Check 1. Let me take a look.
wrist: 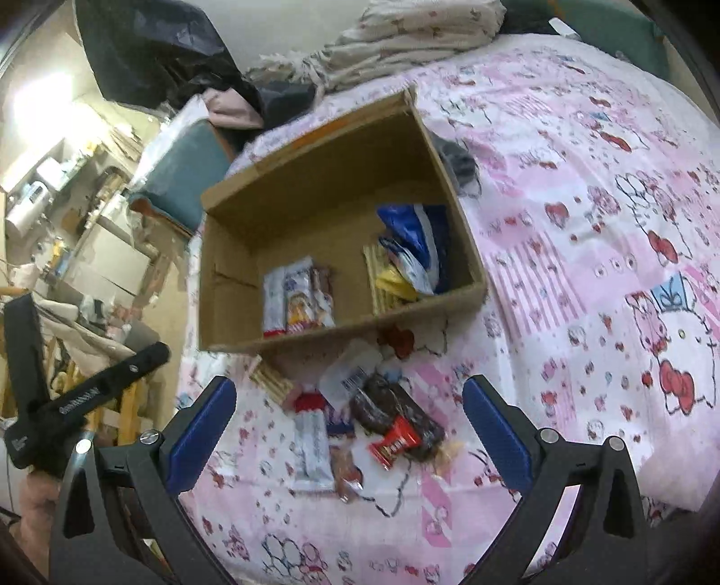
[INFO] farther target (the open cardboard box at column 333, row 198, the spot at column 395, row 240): The open cardboard box at column 333, row 198
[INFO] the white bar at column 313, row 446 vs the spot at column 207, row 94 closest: The white bar at column 313, row 446
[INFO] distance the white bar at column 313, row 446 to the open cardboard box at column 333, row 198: 284 millimetres
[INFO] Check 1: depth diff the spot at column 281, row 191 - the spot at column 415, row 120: 89 millimetres
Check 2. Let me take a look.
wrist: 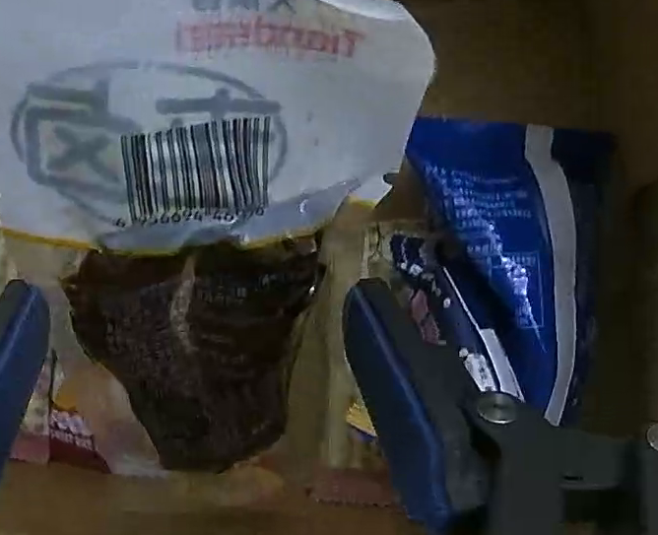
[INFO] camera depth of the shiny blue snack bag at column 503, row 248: 157 millimetres
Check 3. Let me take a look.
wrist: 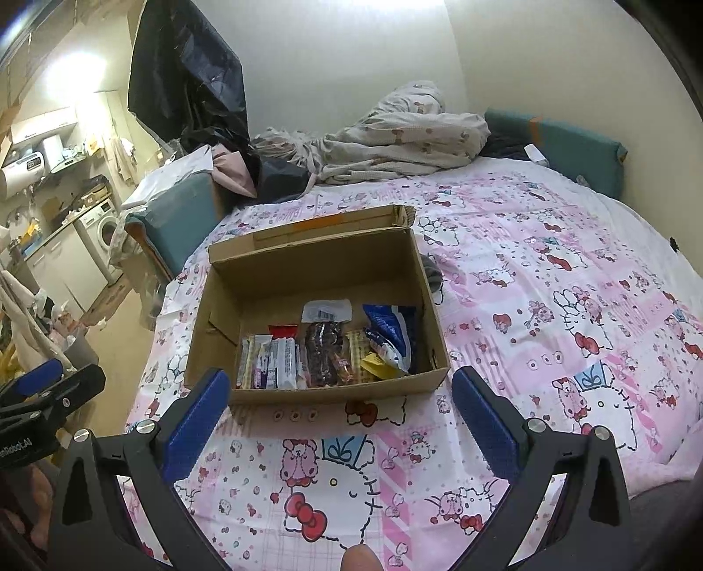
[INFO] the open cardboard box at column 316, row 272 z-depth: 380 millimetres
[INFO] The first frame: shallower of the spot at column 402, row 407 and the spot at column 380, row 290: The spot at column 402, row 407
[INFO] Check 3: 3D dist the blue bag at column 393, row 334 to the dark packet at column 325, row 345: 90 millimetres
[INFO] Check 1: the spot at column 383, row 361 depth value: 267 millimetres
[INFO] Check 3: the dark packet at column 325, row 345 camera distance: 346 millimetres
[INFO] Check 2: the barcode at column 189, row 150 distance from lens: 100 millimetres
